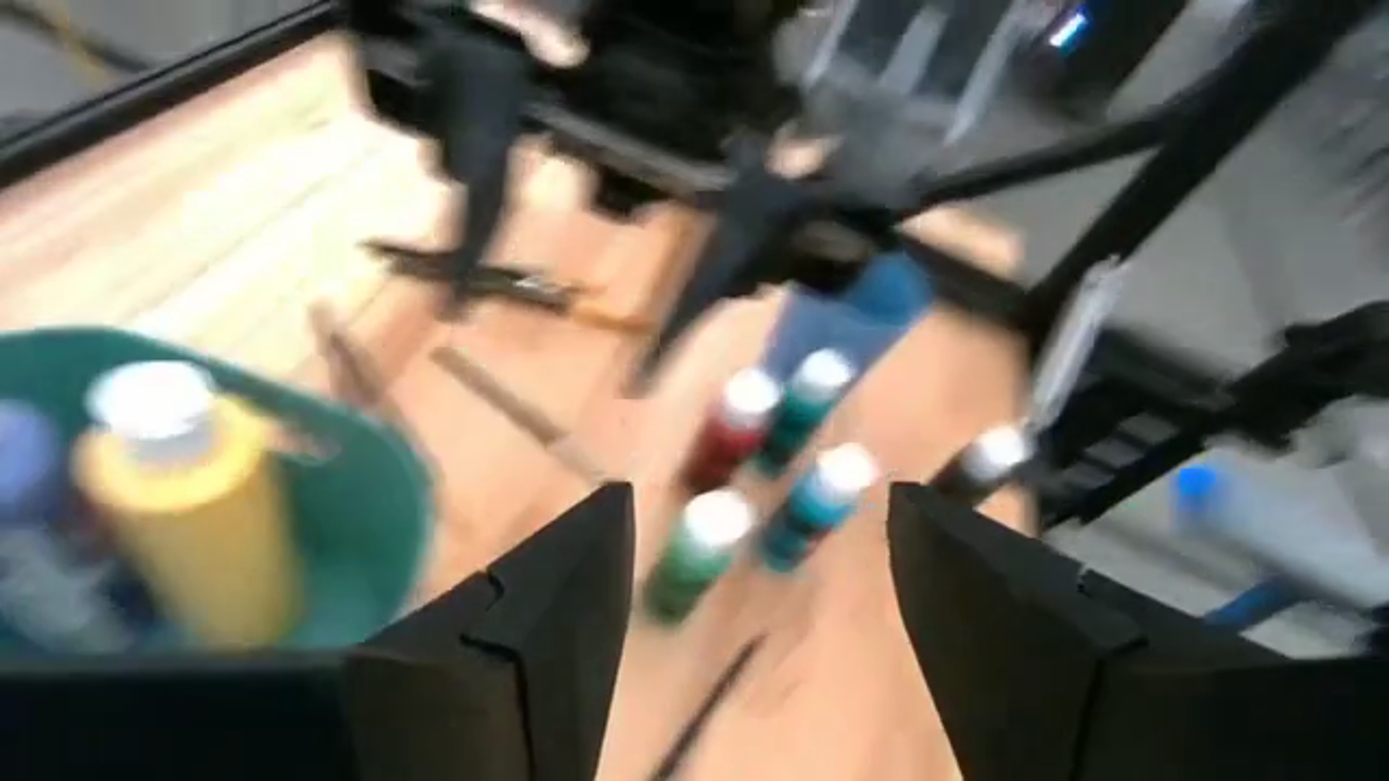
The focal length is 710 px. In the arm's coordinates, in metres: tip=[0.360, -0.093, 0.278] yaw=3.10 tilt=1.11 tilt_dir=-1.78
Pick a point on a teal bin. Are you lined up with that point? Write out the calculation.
Teal bin: pixel (359, 476)
Going straight down, the gripper lands: below the image
Offset right in the image ≈ -0.101 m
Offset up in the image ≈ 0.121 m
Image right, in the arm's axes = (cos(yaw), sin(yaw)) = (cos(3.10), sin(3.10)) = (-0.999, 0.042)
Image up, in the arm's axes = (-sin(yaw), cos(yaw)) = (-0.042, -0.999)
Move = offset right × image right + offset up × image up = -0.101 × (-0.999, 0.042) + 0.121 × (-0.042, -0.999) = (0.096, -0.125) m
Goal = tip + move = (0.360, -0.093) + (0.096, -0.125) = (0.456, -0.218) m
Length of the move = √(0.096² + (-0.125)²) = 0.158 m
Lined up (within 0.02 m)? 0.158 ≥ 0.02, so no
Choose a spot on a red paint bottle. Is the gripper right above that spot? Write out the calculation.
Red paint bottle: pixel (734, 426)
Going straight down, the gripper lands: below the image
Offset right in the image ≈ 0.075 m
Offset up in the image ≈ 0.192 m
Image right, in the arm's axes = (cos(yaw), sin(yaw)) = (cos(3.10), sin(3.10)) = (-0.999, 0.042)
Image up, in the arm's axes = (-sin(yaw), cos(yaw)) = (-0.042, -0.999)
Move = offset right × image right + offset up × image up = 0.075 × (-0.999, 0.042) + 0.192 × (-0.042, -0.999) = (-0.083, -0.189) m
Goal = tip + move = (0.360, -0.093) + (-0.083, -0.189) = (0.277, -0.282) m
Length of the move = √((-0.083)² + (-0.189)²) = 0.206 m
Lined up (within 0.02 m)? 0.206 ≥ 0.02, so no
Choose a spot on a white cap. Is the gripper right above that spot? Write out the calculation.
White cap: pixel (153, 400)
Going straight down, the gripper lands: below the image
Offset right in the image ≈ -0.152 m
Offset up in the image ≈ 0.089 m
Image right, in the arm's axes = (cos(yaw), sin(yaw)) = (cos(3.10), sin(3.10)) = (-0.999, 0.042)
Image up, in the arm's axes = (-sin(yaw), cos(yaw)) = (-0.042, -0.999)
Move = offset right × image right + offset up × image up = -0.152 × (-0.999, 0.042) + 0.089 × (-0.042, -0.999) = (0.148, -0.095) m
Goal = tip + move = (0.360, -0.093) + (0.148, -0.095) = (0.508, -0.188) m
Length of the move = √(0.148² + (-0.095)²) = 0.176 m
Lined up (within 0.02 m)? 0.176 ≥ 0.02, so no
